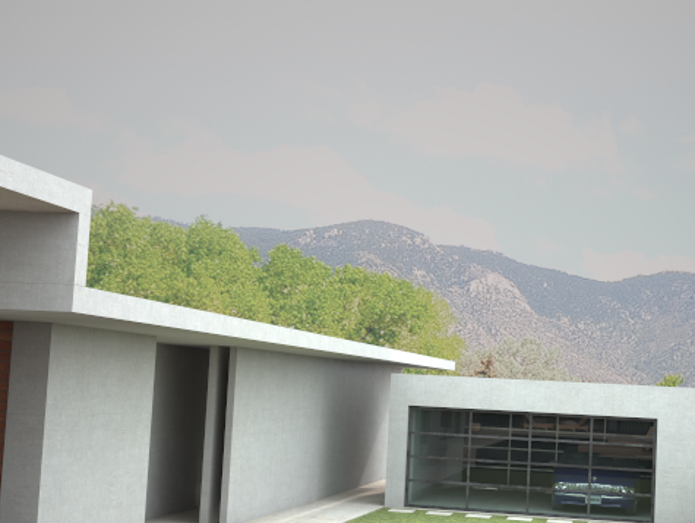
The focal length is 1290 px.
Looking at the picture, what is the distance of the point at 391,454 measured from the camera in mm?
27042

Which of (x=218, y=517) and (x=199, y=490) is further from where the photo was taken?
(x=199, y=490)

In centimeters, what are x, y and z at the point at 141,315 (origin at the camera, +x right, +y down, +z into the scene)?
(-215, 57, 1361)

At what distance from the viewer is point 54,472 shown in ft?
49.7

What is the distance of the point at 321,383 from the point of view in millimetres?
27561

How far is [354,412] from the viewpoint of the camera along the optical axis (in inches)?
1217

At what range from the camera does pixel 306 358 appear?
26.3m

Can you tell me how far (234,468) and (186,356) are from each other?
274 centimetres

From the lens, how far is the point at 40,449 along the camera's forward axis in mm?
14845

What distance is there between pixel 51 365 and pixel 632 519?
14.8 m

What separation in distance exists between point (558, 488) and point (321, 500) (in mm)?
5077

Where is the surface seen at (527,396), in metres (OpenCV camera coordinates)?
(3.72, 2.78, 26.55)

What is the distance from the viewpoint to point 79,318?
44.2ft

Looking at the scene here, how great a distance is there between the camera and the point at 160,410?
2250 cm

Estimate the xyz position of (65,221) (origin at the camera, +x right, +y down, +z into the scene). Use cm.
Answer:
(-261, -36, 1208)

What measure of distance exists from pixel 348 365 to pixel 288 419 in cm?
518

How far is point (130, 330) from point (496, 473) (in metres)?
12.4

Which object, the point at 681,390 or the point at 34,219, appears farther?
the point at 681,390

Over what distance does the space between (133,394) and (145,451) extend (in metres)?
0.96

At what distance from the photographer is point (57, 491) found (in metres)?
15.3

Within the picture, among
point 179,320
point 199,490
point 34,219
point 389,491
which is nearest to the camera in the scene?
point 34,219

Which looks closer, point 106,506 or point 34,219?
point 34,219

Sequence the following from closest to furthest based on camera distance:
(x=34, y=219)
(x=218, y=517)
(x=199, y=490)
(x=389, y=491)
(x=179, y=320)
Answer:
1. (x=34, y=219)
2. (x=179, y=320)
3. (x=218, y=517)
4. (x=199, y=490)
5. (x=389, y=491)
